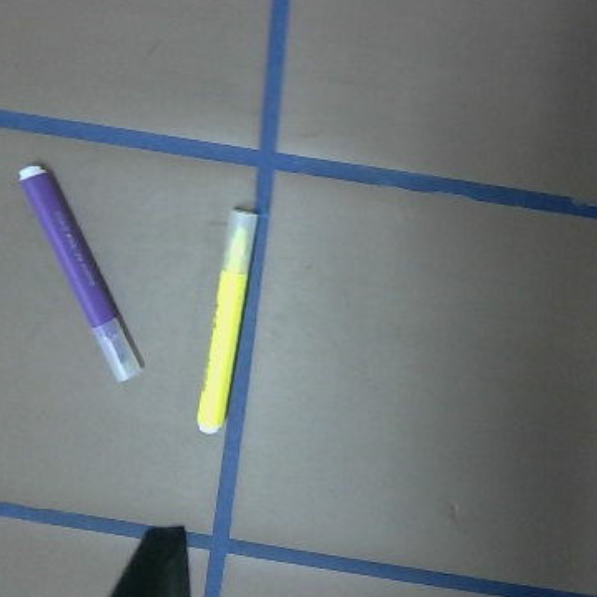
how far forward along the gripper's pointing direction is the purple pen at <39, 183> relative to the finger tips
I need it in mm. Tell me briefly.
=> About 284mm, forward only.
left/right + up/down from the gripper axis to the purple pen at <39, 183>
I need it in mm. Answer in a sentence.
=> In the tool frame, pointing the fingers straight at the purple pen at <39, 183> calls for a shift of 195mm to the left and 70mm up.
